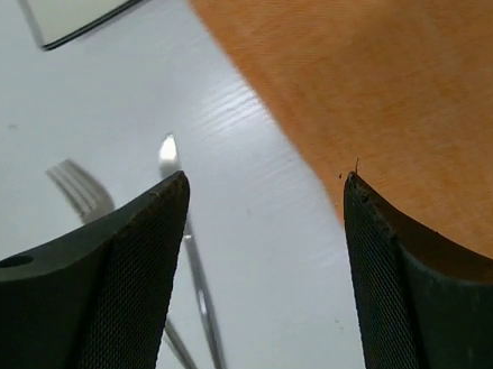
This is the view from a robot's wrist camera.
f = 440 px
the fork seen at [90, 199] forward offset from the gripper tips along the tool axis - 8.6 centimetres.
the fork seen at [90, 199] lateral side vs the fingertips - Left.
